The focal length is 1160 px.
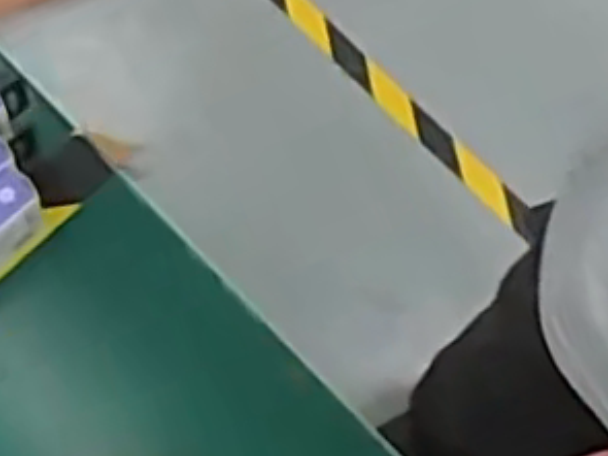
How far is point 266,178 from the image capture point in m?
1.649

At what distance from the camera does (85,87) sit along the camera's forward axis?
1.567m

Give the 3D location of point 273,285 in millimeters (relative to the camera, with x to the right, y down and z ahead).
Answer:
(-44, 77, 1607)

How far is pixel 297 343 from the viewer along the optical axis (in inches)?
62.37

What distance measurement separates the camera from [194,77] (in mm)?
1626

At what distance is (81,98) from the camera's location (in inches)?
61.60

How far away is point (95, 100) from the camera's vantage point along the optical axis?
1.573 meters

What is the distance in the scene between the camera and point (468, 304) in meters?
1.650

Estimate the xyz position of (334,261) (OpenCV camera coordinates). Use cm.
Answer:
(4.1, 4.4, 164.2)

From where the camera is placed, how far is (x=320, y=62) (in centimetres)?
167.1

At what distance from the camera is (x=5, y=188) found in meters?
0.660

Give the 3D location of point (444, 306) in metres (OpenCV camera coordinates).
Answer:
(0.190, 0.104, 1.644)
